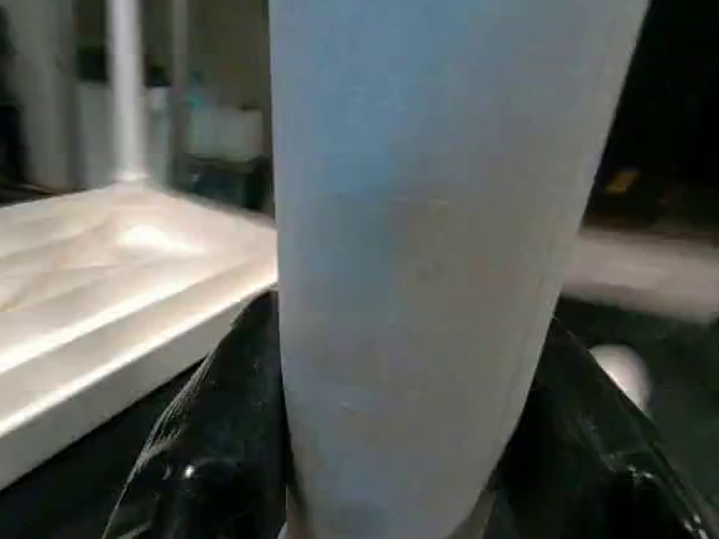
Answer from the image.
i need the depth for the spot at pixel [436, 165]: About 5.0 centimetres.
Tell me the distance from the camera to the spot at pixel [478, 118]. About 4.8 centimetres.
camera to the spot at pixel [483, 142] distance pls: About 4.9 centimetres.
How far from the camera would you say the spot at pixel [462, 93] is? About 4.7 centimetres.
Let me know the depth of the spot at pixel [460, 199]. About 5.1 centimetres.
